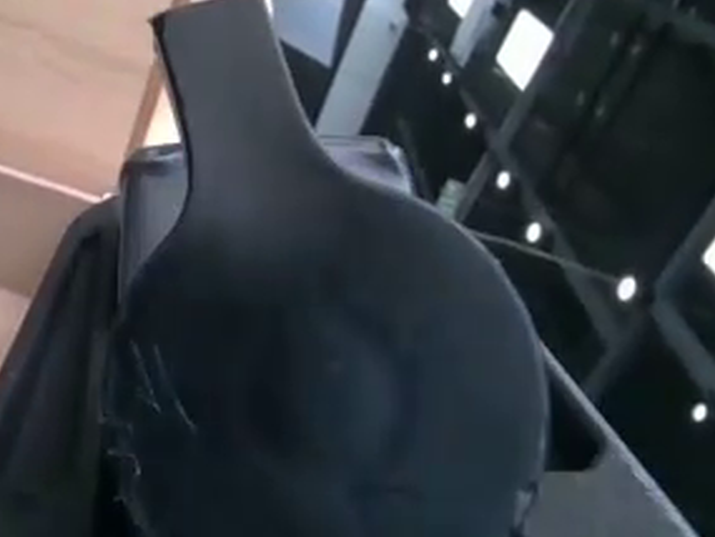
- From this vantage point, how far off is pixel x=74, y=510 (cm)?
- 7cm
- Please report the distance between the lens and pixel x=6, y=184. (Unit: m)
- 0.82m
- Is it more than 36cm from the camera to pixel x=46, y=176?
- yes
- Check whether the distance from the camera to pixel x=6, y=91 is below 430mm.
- no
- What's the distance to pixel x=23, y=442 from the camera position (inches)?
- 3in
